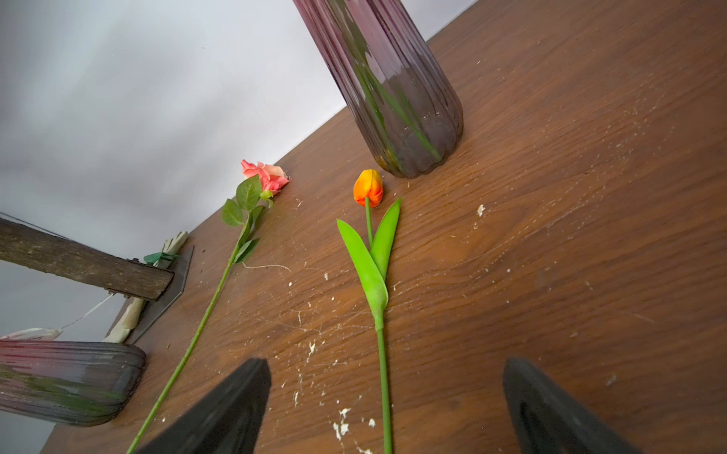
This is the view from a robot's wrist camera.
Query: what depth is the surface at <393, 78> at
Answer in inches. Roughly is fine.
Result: The camera is 8 in from the surface at <393, 78>.
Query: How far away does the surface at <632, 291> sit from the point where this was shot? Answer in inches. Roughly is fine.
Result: Around 5 in.
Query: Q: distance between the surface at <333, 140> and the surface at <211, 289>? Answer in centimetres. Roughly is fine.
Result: It's about 32 cm.
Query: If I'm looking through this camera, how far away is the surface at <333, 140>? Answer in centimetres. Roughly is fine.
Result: 45 cm, roughly.
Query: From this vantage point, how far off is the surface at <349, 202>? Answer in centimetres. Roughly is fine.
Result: The surface at <349, 202> sits about 32 cm away.
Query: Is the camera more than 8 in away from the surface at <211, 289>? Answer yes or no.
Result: Yes.
